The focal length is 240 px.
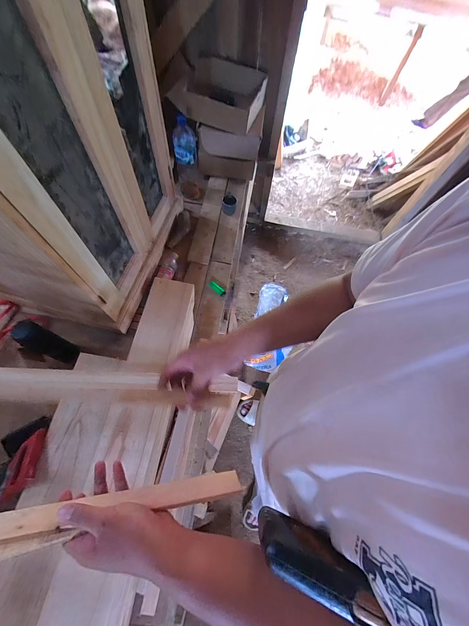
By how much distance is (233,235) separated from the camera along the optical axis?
3.375ft

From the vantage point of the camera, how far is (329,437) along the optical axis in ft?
0.826

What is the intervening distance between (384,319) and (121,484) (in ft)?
1.355

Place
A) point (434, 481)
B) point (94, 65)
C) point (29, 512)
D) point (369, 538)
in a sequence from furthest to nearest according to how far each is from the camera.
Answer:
point (94, 65)
point (29, 512)
point (369, 538)
point (434, 481)

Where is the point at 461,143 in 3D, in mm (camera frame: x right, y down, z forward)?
(1116, -833, 1196)

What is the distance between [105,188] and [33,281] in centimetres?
29.9

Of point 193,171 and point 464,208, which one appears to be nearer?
point 464,208

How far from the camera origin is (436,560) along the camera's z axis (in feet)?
0.498

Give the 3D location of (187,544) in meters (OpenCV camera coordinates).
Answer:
(-0.057, 0.279, 0.293)

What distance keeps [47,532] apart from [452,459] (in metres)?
0.426

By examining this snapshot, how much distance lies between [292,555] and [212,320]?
0.693 meters

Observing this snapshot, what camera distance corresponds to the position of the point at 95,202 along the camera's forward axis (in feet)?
1.893

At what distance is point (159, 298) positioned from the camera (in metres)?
0.642

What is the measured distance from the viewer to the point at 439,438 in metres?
0.170

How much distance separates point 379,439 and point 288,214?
200.4 centimetres

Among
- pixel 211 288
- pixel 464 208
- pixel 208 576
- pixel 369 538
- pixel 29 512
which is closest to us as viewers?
pixel 369 538

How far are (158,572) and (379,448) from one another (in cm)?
27.5

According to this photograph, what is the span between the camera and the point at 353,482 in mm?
216

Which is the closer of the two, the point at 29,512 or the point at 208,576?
the point at 208,576

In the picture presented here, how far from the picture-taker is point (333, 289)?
437 millimetres

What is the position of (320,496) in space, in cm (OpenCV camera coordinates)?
(9.6, 20.4, 26.9)

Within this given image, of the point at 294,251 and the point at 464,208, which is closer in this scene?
the point at 464,208

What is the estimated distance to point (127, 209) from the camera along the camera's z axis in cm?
70.1
